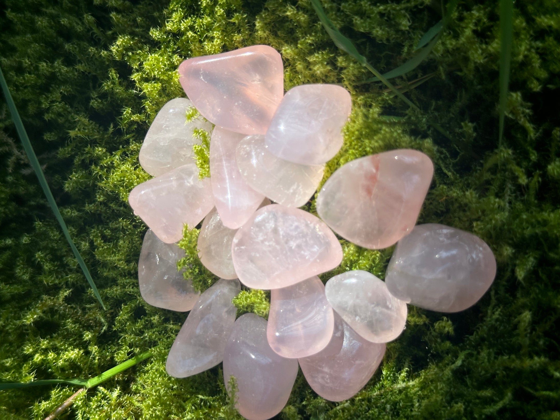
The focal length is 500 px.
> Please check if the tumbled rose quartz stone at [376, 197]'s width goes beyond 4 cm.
No
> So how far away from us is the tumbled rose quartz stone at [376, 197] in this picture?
About 11.1 cm
